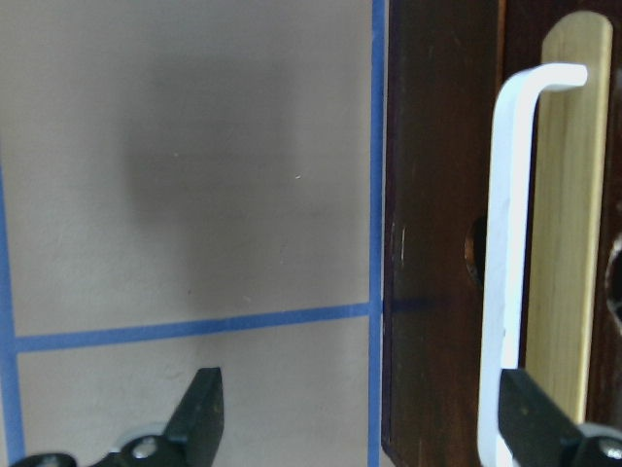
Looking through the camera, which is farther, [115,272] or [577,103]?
[115,272]

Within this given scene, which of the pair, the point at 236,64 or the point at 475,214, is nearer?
the point at 475,214

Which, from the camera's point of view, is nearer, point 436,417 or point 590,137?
point 590,137

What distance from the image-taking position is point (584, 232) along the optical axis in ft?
0.552

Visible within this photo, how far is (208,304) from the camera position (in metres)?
0.312

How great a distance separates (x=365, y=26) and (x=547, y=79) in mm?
182

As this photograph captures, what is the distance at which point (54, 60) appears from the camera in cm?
26.4

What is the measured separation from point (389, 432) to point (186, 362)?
165mm

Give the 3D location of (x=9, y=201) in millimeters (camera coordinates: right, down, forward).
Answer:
(-183, -18, 267)

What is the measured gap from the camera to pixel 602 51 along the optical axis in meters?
0.160

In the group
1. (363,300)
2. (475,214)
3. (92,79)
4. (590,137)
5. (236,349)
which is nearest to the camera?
(590,137)

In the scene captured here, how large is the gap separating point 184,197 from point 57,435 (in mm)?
174

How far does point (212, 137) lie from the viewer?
29.7cm

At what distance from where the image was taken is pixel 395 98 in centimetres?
31.6

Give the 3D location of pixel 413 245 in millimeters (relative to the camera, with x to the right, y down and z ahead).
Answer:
(63, 9, 303)

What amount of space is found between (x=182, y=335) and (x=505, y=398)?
23.2 centimetres

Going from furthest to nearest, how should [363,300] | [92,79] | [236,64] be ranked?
[363,300] → [236,64] → [92,79]

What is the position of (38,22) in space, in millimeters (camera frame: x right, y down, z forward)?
(-161, -120, 258)

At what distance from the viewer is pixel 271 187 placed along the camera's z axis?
1.031 feet

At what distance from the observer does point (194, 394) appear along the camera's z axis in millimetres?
121

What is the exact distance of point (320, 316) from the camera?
0.339 metres

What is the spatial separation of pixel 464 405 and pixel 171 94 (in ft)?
0.837

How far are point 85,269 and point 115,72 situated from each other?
123 mm
